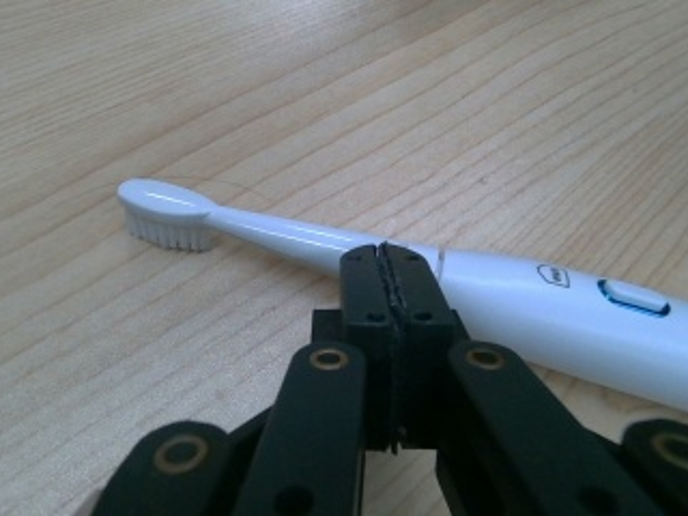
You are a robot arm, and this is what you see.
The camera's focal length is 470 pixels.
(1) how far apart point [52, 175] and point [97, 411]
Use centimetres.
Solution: Estimated: 6.8 cm.
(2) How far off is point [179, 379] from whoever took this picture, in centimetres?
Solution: Approximately 11.1 cm.
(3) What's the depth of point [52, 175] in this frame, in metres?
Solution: Looks like 0.129 m.
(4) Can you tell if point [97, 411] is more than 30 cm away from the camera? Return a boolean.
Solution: false
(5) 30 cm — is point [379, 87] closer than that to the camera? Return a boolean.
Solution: true
